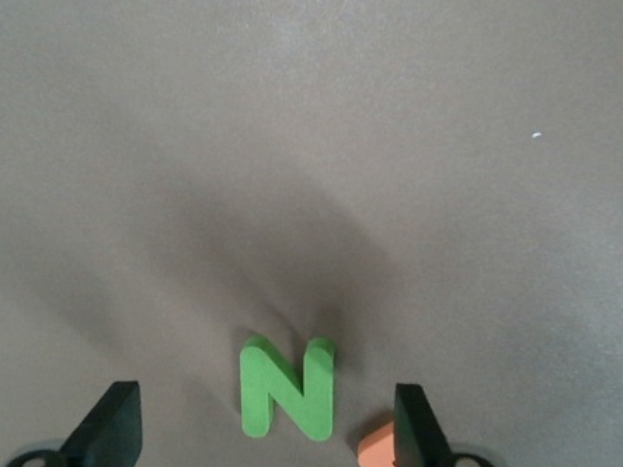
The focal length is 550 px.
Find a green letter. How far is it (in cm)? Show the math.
Location: (270, 380)
Edge pixels: (242, 387), (333, 387)
Apparent span = 333 - 242 = 91 px
Real span: about 2.9 cm
Distance from the camera = focal length * real span / apparent span = 550 * 2.9 / 91 = 17.5 cm
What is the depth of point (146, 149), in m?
0.173
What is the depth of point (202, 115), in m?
0.170
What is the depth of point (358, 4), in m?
0.159
